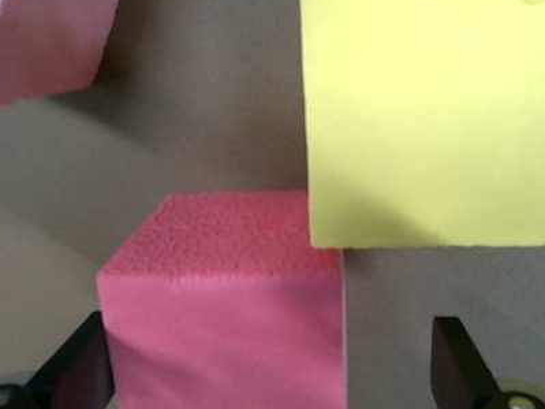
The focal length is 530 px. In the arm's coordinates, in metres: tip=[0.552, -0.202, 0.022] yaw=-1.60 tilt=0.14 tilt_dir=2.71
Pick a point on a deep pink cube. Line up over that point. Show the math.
Deep pink cube: pixel (231, 344)
Spot straight below the gripper: (277, 343)
Offset right in the picture ≈ -0.008 m
Offset up in the picture ≈ 0.018 m
Picture right, in the arm's axes = (cos(yaw), sin(yaw)) = (cos(-1.60), sin(-1.60)) = (-0.029, -1.000)
Picture up, in the arm's axes = (-sin(yaw), cos(yaw)) = (1.000, -0.029)
Move = offset right * picture right + offset up * picture up = -0.008 * (-0.029, -1.000) + 0.018 * (1.000, -0.029) = (0.018, 0.007) m
New position = tip + move = (0.552, -0.202) + (0.018, 0.007) = (0.570, -0.195) m
Length of the move = sqrt(0.018^2 + 0.007^2) = 0.019 m
Lined up already (within 0.02 m)? 0.019 < 0.02, so yes
